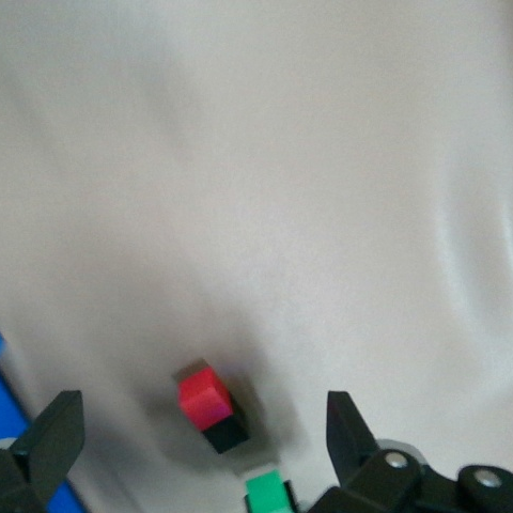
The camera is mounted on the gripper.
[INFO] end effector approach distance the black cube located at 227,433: 18 cm
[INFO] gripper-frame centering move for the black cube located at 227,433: right 1 cm; down 10 cm
